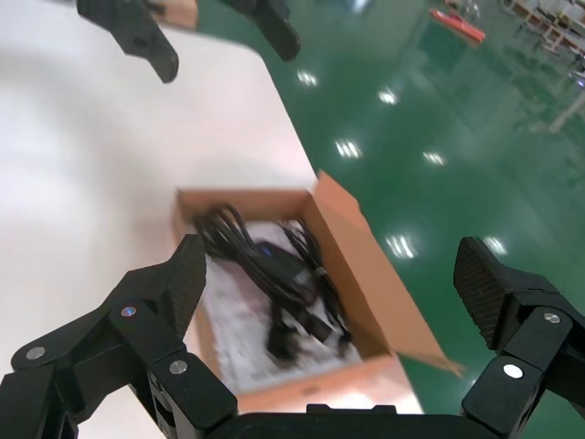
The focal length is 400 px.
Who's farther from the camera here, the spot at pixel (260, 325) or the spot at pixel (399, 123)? The spot at pixel (399, 123)
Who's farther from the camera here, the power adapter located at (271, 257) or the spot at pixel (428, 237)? The spot at pixel (428, 237)
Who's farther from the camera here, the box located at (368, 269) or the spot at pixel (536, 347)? The box located at (368, 269)
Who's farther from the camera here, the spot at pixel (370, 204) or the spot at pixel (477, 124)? The spot at pixel (477, 124)
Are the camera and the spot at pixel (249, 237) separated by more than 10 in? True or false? True
